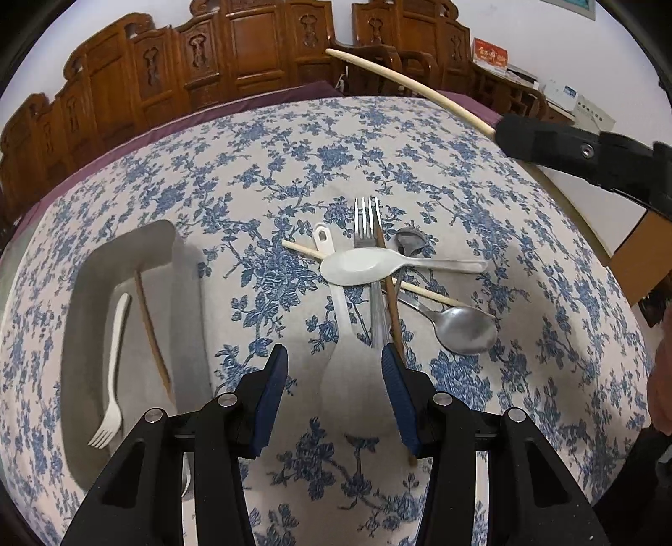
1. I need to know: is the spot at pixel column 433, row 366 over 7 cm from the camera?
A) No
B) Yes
B
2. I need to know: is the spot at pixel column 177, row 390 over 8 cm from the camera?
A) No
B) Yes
B
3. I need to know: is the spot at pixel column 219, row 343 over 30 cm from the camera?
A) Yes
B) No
B
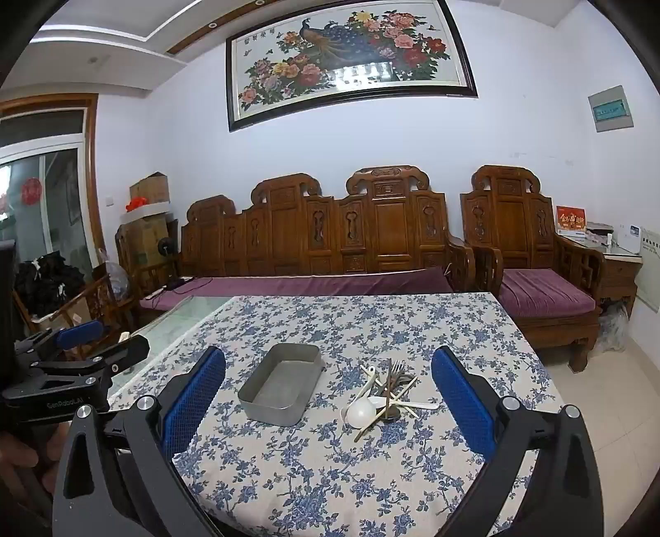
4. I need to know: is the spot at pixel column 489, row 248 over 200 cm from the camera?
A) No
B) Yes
A
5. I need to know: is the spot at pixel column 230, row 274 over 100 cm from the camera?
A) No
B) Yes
B
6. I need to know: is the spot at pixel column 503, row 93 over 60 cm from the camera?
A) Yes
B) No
A
